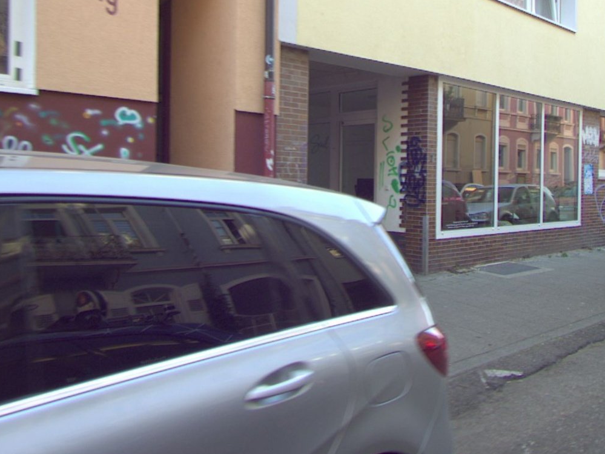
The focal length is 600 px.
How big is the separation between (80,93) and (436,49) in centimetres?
524

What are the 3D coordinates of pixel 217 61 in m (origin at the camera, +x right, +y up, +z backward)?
(-0.91, 1.71, -6.33)

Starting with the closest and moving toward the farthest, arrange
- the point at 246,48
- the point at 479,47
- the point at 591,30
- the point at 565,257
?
the point at 246,48
the point at 479,47
the point at 565,257
the point at 591,30

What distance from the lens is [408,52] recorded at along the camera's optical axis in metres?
7.93

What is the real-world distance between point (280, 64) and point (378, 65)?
7.32ft

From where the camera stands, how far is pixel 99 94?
513 cm

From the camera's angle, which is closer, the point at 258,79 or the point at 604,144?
the point at 258,79

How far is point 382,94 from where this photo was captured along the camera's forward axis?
9.24m

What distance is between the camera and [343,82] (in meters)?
9.91

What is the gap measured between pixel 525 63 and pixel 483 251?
3166mm

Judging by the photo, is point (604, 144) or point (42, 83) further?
point (604, 144)

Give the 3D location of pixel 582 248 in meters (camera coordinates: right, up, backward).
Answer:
(5.41, -0.39, -11.84)

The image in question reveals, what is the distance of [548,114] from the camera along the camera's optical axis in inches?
502

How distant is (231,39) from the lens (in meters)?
6.12

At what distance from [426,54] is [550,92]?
369 centimetres

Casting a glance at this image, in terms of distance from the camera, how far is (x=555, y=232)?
1150 cm

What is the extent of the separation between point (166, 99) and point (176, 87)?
0.88 feet

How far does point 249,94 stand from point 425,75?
3455mm

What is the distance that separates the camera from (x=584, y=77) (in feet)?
38.4

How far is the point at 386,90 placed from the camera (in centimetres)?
918

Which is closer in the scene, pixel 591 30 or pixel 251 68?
pixel 251 68

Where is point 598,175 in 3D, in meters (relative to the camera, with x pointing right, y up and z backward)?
(6.20, 1.05, -12.70)

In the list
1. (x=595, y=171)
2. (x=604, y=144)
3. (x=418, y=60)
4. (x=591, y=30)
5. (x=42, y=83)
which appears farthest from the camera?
(x=604, y=144)
